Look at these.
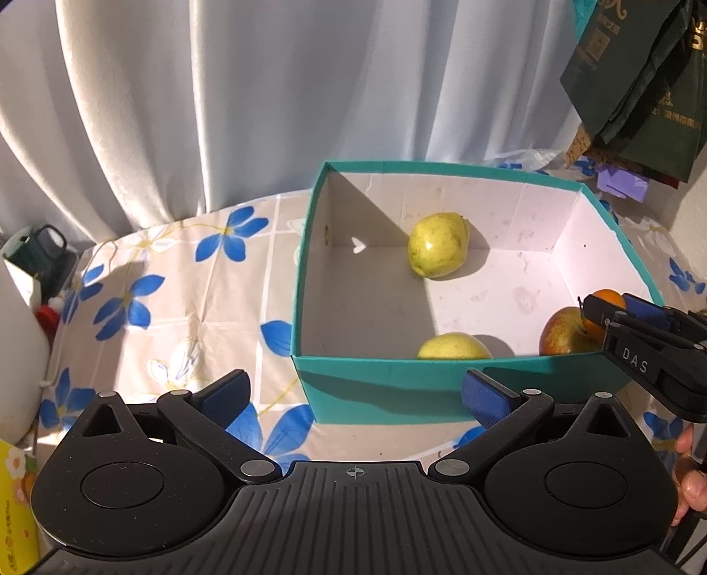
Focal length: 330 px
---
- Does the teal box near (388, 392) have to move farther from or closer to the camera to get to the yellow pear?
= farther
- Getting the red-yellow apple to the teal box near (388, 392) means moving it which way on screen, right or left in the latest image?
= left
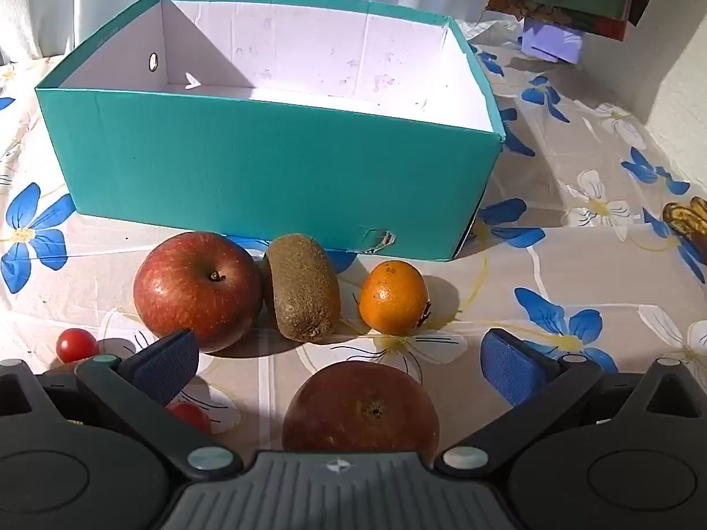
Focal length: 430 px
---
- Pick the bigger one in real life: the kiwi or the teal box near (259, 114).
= teal box
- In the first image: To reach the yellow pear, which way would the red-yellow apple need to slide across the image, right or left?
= left
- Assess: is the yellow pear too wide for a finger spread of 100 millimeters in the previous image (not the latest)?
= Nope.
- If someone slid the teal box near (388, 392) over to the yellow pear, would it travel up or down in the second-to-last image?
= up
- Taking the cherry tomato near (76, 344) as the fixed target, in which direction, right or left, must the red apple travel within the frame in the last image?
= left
